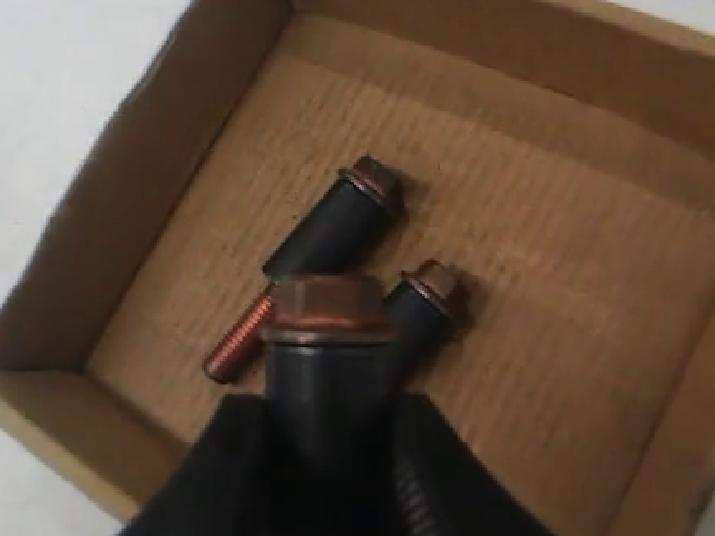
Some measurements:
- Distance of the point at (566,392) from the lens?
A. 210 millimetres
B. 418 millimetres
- A.
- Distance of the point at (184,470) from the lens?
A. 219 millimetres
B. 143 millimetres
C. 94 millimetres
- C.
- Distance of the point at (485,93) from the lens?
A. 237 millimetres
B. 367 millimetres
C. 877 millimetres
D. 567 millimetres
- A.
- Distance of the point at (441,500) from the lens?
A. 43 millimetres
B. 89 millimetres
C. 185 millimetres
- B.
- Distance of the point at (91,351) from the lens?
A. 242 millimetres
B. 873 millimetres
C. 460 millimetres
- A.
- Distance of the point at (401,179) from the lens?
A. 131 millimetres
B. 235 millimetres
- B.
